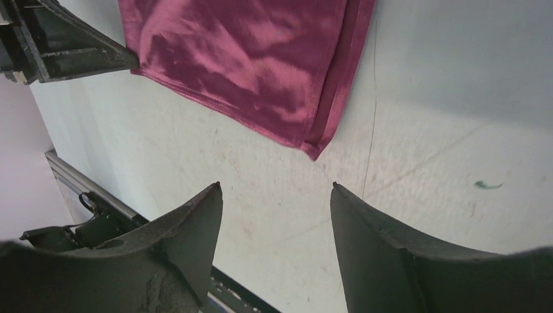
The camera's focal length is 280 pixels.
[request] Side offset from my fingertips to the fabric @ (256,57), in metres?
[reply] Left by 0.015 m.
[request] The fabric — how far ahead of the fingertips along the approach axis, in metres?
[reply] 0.111 m.
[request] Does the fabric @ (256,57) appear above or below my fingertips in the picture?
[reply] Above.
